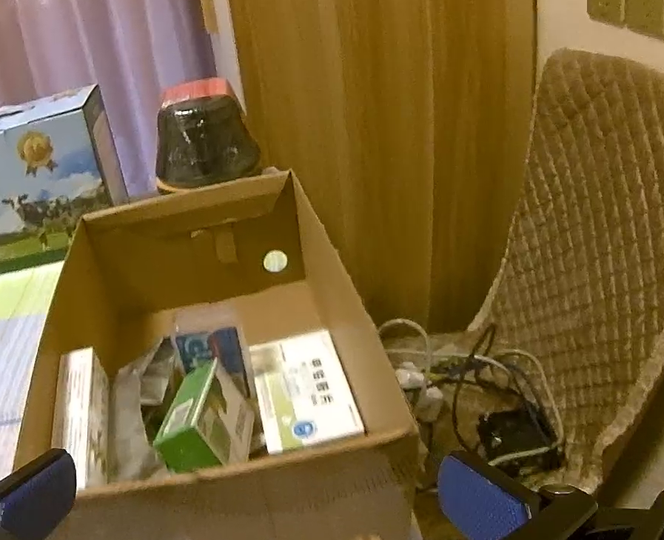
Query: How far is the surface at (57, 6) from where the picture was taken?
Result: 129.6cm
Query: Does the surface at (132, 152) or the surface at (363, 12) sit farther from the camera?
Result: the surface at (132, 152)
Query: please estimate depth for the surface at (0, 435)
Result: 42.8cm
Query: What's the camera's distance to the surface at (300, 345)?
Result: 46.8cm
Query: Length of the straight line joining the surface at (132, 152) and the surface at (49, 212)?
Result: 97.5cm
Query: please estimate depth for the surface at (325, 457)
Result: 25.1cm
